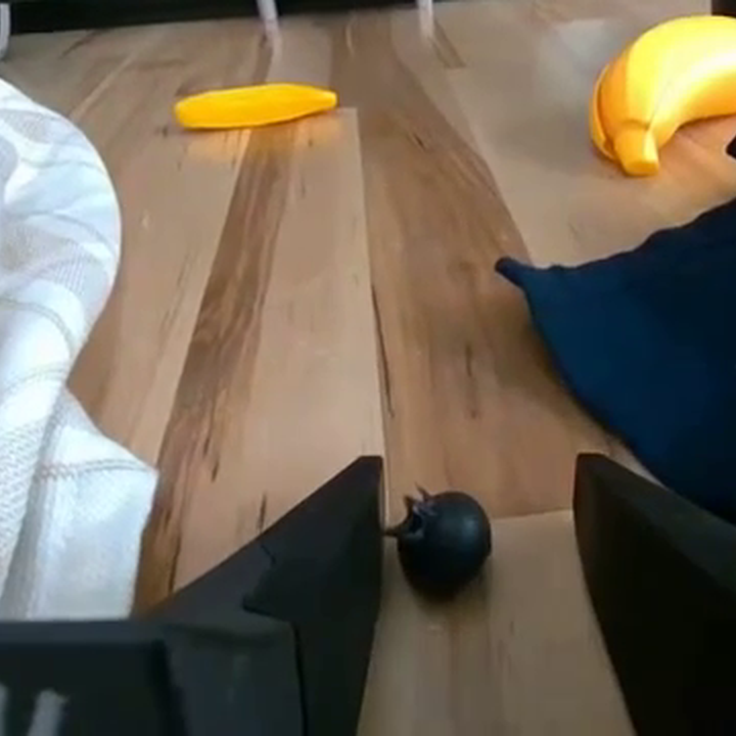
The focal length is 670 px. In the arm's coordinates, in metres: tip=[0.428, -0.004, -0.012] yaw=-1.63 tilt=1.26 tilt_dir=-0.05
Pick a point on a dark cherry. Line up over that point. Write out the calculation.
Dark cherry: at (444, 540)
Where the gripper would land: (489, 511)
Error right in the picture ≈ -0.007 m
Error up in the picture ≈ -0.012 m
Picture right, in the arm's axes = (cos(yaw), sin(yaw)) = (cos(-1.63), sin(-1.63)) = (-0.059, -0.998)
Picture up, in the arm's axes = (-sin(yaw), cos(yaw)) = (0.998, -0.059)
Move = error right × picture right + error up × picture up = -0.007 × (-0.059, -0.998) + (-0.012) × (0.998, -0.059) = (-0.012, 0.008) m
New position = tip + move = (0.428, -0.004) + (-0.012, 0.008) = (0.416, 0.004) m
Length of the move = √((-0.012)² + 0.008²) = 0.014 m
Lined up before moving (within 0.02 m)? 0.014 < 0.02, so yes
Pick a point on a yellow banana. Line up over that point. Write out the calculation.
Yellow banana: at (683, 76)
Where the gripper would land: (489, 511)
Error right in the picture ≈ 0.079 m
Error up in the picture ≈ 0.164 m
Picture right, in the arm's axes = (cos(yaw), sin(yaw)) = (cos(-1.63), sin(-1.63)) = (-0.059, -0.998)
Picture up, in the arm's axes = (-sin(yaw), cos(yaw)) = (0.998, -0.059)
Move = error right × picture right + error up × picture up = 0.079 × (-0.059, -0.998) + 0.164 × (0.998, -0.059) = (0.159, -0.089) m
New position = tip + move = (0.428, -0.004) + (0.159, -0.089) = (0.587, -0.093) m
Length of the move = √(0.159² + (-0.089)²) = 0.182 m
Lined up before moving (within 0.02 m)? 0.182 ≥ 0.02, so no
